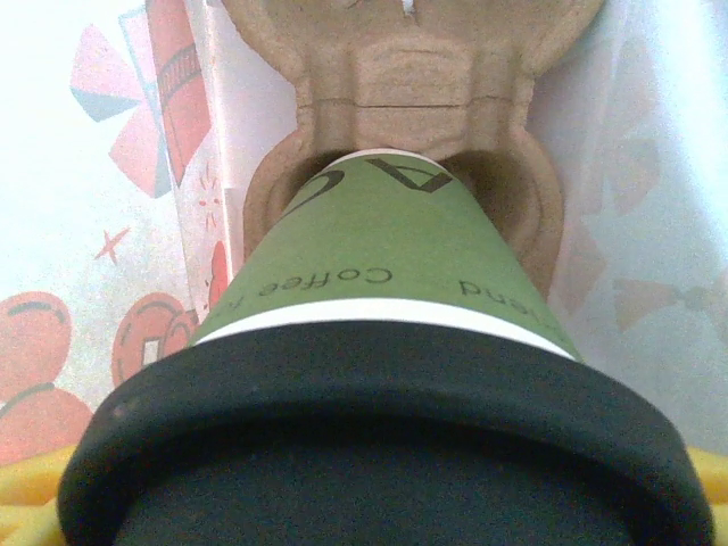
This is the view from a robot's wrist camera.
between the brown pulp carrier at (x=411, y=79) and point (x=323, y=276) which is further from camera
Reply in plain English. the brown pulp carrier at (x=411, y=79)
distance camera the black lid at (x=374, y=408)
A rough figure will do. Reply in plain English. 0.05 meters.
How far are the takeout coffee at (x=386, y=262) and the brown pulp carrier at (x=411, y=79) from each other? A rough figure will do. Reply in plain English. Somewhere around 0.09 meters.
What's the range from the camera to point (x=215, y=66)? A rough figure will do. Reply in plain English. 0.16 meters, roughly.
Which is more close to camera, point (x=356, y=149) or the takeout coffee at (x=386, y=262)? Reply in plain English. The takeout coffee at (x=386, y=262) is closer.
